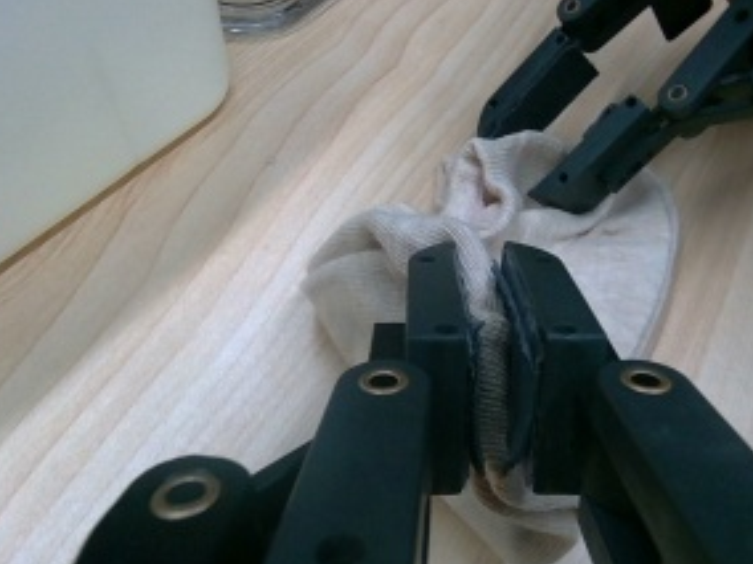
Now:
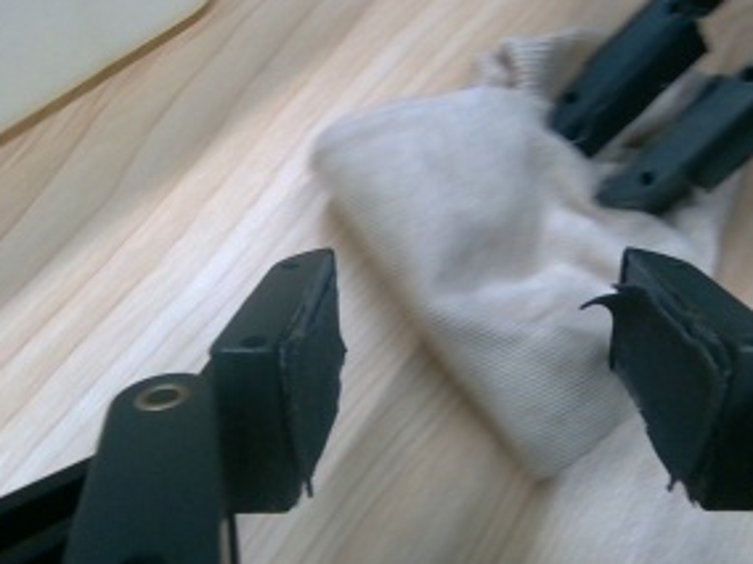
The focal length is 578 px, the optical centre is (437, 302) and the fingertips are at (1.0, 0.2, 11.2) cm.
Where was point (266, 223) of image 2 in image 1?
[280, 299]
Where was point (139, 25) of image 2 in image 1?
[163, 130]
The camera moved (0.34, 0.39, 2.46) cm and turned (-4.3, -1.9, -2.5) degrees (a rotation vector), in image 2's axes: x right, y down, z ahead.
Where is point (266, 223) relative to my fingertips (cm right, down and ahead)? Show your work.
Match in image 1: (280, 299)
Lens distortion: small
Corrected for the turn = (280, 299) rotated by (4.3, 1.9, 2.5) degrees = (301, 249)
Parallax in x = 301 - 266 = 35 px
Pixels from centre = 301 - 437 = -136 px
Depth = (focal length * move right - pixels from centre * move ahead) / parallax = (578 * 0.34 - (-136) * 2.46) / 35 = (196.52 - (-334.56)) / 35 = 531.08 / 35 = 15.2 cm
Right of the camera = (x - centre x) * depth / focal length = (266 - 437) * 15.2 / 578 = -4.5 cm
Down from the camera = (y - centre y) * depth / focal length = (223 - 302) * 15.2 / 578 = -2.1 cm
From the fingertips = (right, down, depth) - fingertips = (-4.5, -2.1, 15.2) - (1.0, 0.2, 11.2) = (-5.5, -2.3, 4.0) cm
Between the fingers? no
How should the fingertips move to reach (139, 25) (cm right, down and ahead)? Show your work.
Match in image 1: (163, 130)
Lens distortion: small
Corrected for the turn = (163, 130) rotated by (4.3, 1.9, 2.5) degrees = (188, 73)
Parallax in x = 188 - 139 = 49 px
Pixels from centre = 188 - 437 = -249 px
Depth = (focal length * move right - pixels from centre * move ahead) / parallax = (578 * 0.34 - (-249) * 2.46) / 49 = (196.52 - (-612.54)) / 49 = 809.06 / 49 = 16.5 cm
Right of the camera = (x - centre x) * depth / focal length = (139 - 437) * 16.5 / 578 = -8.5 cm
Down from the camera = (y - centre y) * depth / focal length = (25 - 302) * 16.5 / 578 = -7.9 cm
From the fingertips = (right, down, depth) - fingertips = (-8.5, -7.9, 16.5) - (1.0, 0.2, 11.2) = (-9.5, -8.1, 5.3) cm
Between the fingers? no
